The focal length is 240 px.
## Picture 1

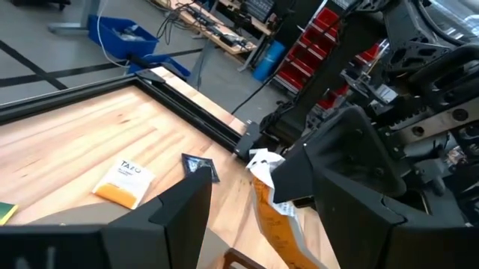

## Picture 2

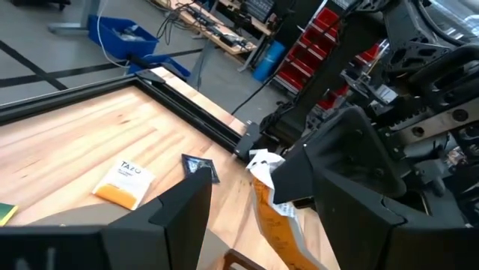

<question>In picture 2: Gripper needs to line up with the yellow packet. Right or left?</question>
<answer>left</answer>
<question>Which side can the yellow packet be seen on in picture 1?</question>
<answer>left</answer>
